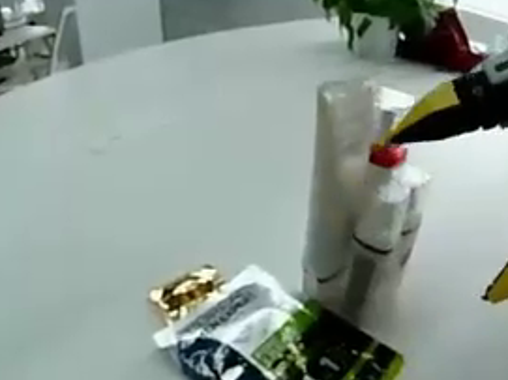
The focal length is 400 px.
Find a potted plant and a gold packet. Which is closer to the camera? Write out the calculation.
Potted plant: at (381, 2), depth: about 88.7 cm
Gold packet: at (194, 285), depth: about 34.5 cm
Compare the depths: 34.5 < 88.7
Answer: gold packet
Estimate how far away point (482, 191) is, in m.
0.47
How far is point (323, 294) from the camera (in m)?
0.31
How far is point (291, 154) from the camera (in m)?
0.54
